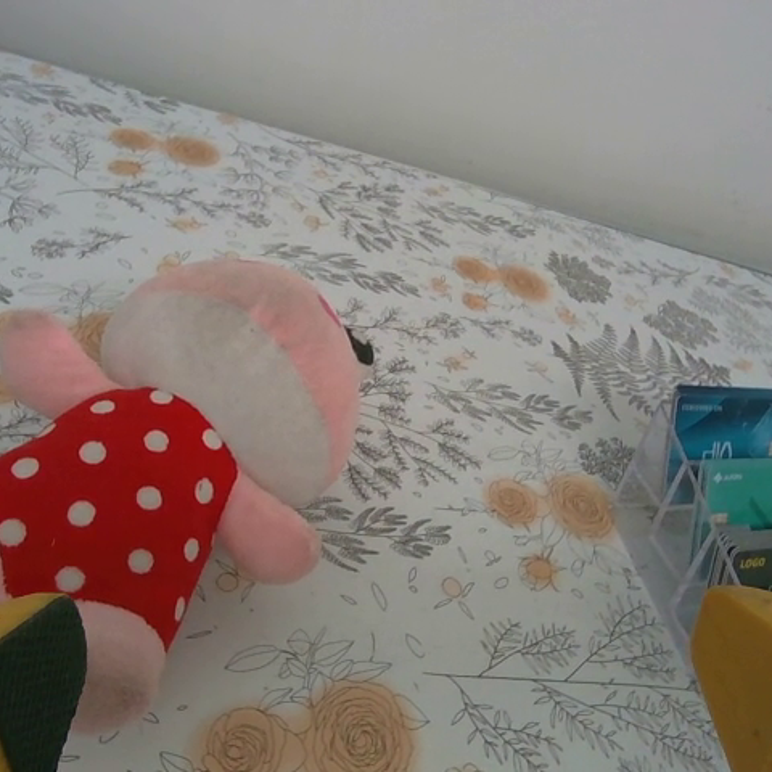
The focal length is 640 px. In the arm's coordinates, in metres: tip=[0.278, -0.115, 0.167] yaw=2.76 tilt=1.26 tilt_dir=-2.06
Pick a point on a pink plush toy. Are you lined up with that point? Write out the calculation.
Pink plush toy: at (187, 435)
Going straight down, the gripper lands: below the picture
Error right in the picture ≈ -0.042 m
Error up in the picture ≈ 0.103 m
Picture right, in the arm's axes = (cos(yaw), sin(yaw)) = (cos(2.76), sin(2.76)) = (-0.928, 0.372)
Picture up, in the arm's axes = (-sin(yaw), cos(yaw)) = (-0.372, -0.928)
Move = error right × picture right + error up × picture up = -0.042 × (-0.928, 0.372) + 0.103 × (-0.372, -0.928) = (0.001, -0.111) m
Target = tip + move = (0.278, -0.115) + (0.001, -0.111) = (0.279, -0.226) m
Distance to move = √(0.001² + (-0.111)²) = 0.111 m
Lined up (within 0.02 m)? 0.111 ≥ 0.02, so no
